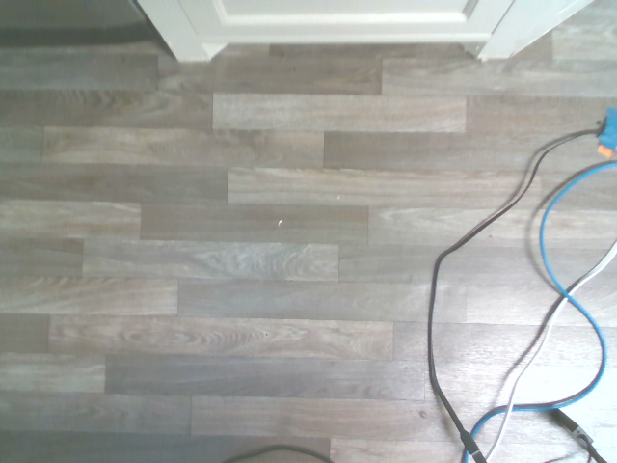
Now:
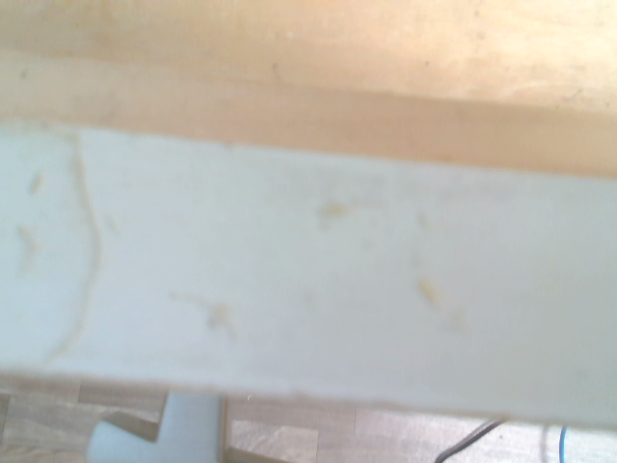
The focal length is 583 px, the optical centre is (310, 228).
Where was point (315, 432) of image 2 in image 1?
[337, 247]
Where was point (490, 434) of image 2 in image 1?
[481, 235]
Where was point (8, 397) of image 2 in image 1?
[84, 243]
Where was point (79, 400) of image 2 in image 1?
[142, 239]
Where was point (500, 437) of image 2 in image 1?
[489, 236]
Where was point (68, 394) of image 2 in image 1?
[133, 235]
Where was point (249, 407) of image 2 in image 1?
[281, 232]
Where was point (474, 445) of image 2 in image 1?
[468, 244]
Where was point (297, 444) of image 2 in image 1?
[323, 257]
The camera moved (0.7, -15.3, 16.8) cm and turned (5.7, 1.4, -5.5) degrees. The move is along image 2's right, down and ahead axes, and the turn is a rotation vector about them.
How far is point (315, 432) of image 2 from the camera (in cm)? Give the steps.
Same point in image 1: (337, 247)
Lens distortion: small
With the camera's turn undone = (337, 247) rotated by (-5.7, -1.4, 5.5) degrees = (318, 307)
Parallax in y = 307 − 432 = -125 px
Pixels from centre = 307 − 228 = 79 px
Depth = (focal length × move down − pixels from centre × move ahead) / parallax = (583 × (-15.3) − 79 × 16.8) / (-125) = (-8919.9 − 1327.2) / (-125) = -10247.1 / (-125) = 82.0 cm
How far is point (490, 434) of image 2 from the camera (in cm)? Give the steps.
Same point in image 1: (481, 235)
Lens distortion: small
With the camera's turn undone = (481, 235) rotated by (-5.7, -1.4, 5.5) degrees = (463, 309)
Parallax in y = 309 − 434 = -125 px
Pixels from centre = 309 − 228 = 81 px
Depth = (focal length × move down − pixels from centre × move ahead) / parallax = (583 × (-15.3) − 81 × 16.8) / (-125) = (-8919.9 − 1360.8) / (-125) = -10280.7 / (-125) = 82.2 cm
